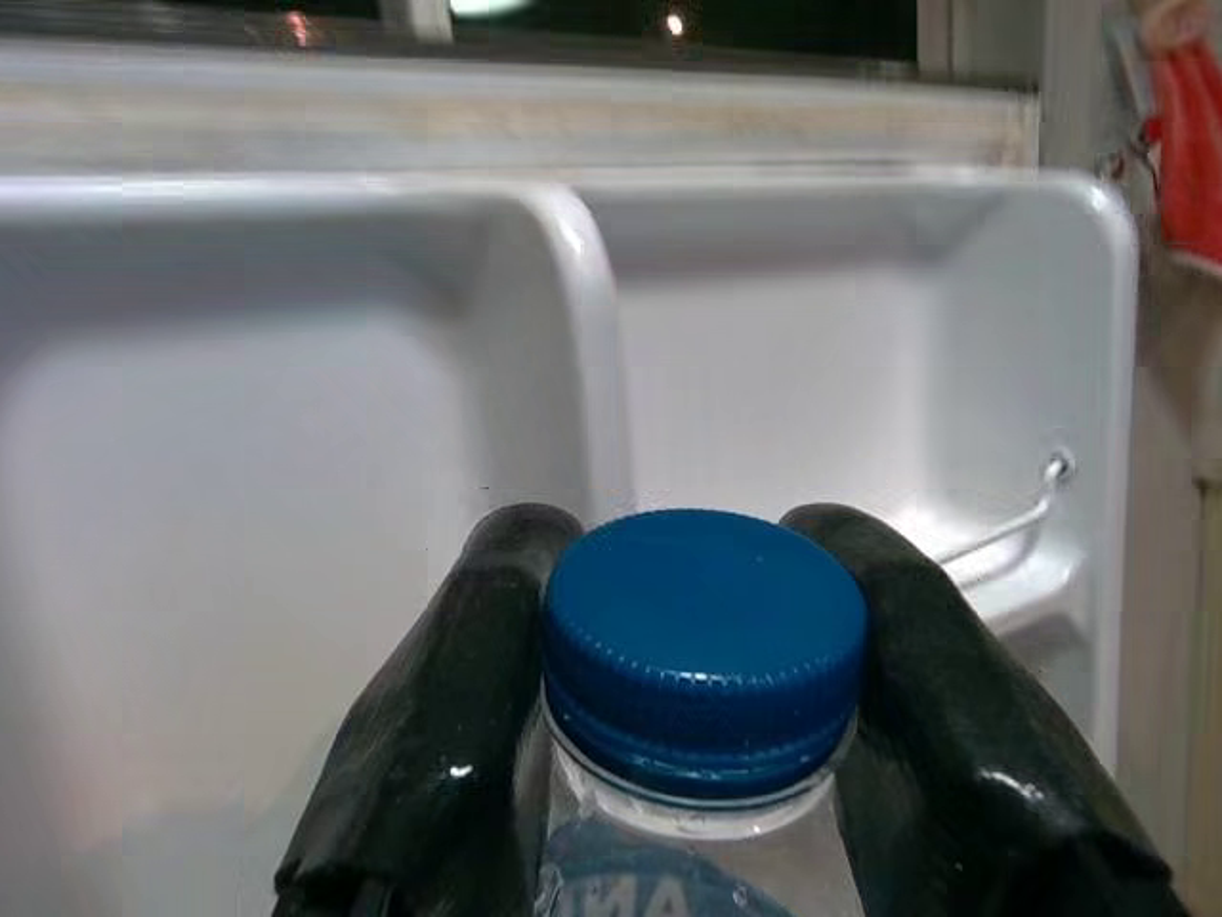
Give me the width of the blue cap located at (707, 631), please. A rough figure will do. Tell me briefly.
Best guess: 3 cm.
